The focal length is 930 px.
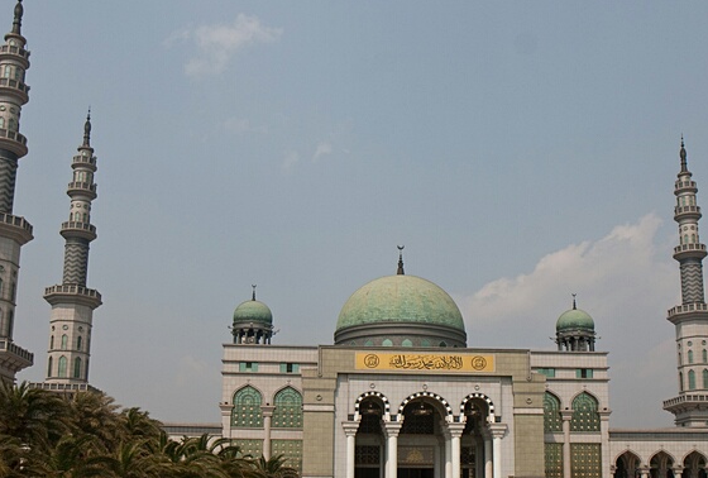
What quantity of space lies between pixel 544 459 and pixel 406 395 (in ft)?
28.9

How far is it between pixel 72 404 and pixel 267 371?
17.8 metres

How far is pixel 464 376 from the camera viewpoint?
5194cm

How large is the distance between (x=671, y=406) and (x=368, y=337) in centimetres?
2139

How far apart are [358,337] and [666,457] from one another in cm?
2032

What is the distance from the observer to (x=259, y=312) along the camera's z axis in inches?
2394

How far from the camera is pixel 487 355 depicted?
5259 cm

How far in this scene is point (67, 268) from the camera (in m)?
57.6

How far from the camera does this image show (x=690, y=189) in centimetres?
6242

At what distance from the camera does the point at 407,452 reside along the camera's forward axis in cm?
5525

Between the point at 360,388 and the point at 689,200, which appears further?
the point at 689,200

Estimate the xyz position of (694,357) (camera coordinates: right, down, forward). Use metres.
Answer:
(22.06, 7.66, 59.04)

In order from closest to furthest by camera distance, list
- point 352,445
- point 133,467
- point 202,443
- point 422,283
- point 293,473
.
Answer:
1. point 133,467
2. point 202,443
3. point 293,473
4. point 352,445
5. point 422,283

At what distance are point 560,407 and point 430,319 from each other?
9559mm

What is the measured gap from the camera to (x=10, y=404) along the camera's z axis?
35.0 meters

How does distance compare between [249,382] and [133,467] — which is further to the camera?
[249,382]

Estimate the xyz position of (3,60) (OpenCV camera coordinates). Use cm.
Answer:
(-1888, -964, 5121)

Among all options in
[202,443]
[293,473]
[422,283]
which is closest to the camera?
[202,443]

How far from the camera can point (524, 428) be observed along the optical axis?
5117 centimetres

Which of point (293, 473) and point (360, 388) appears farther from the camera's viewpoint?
point (360, 388)

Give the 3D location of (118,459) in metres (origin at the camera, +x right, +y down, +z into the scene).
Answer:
(-5.79, 5.43, 23.18)

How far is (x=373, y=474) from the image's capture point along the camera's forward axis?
181 feet

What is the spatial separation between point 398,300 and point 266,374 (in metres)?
9.26
